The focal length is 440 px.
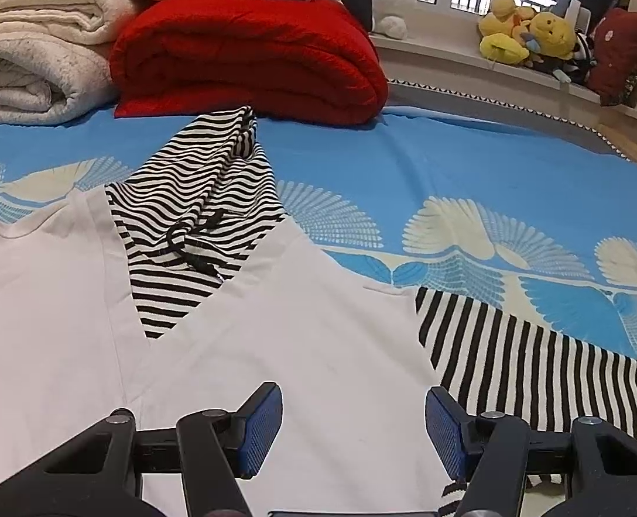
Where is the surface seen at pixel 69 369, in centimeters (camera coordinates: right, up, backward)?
(-20.4, -8.6, -30.8)

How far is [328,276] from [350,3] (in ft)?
2.599

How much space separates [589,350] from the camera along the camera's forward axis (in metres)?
0.370

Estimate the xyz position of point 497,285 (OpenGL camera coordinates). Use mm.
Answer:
(200, -29, -463)

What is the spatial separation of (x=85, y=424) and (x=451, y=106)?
3.701ft

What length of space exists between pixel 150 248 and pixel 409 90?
978 mm

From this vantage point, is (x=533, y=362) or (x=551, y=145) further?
(x=551, y=145)

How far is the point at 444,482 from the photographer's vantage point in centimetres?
26.1

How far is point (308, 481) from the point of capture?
257 mm

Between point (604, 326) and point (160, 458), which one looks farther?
point (604, 326)

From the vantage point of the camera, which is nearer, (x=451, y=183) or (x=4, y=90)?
(x=451, y=183)

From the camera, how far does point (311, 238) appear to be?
1.673 feet

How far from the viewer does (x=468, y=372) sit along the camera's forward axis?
0.345 meters

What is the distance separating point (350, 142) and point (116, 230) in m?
0.481

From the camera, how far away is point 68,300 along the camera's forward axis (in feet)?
1.223

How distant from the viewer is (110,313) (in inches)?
14.43

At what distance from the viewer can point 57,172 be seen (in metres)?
0.598

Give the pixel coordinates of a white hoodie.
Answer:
[265, 344]

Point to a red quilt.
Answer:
(253,58)
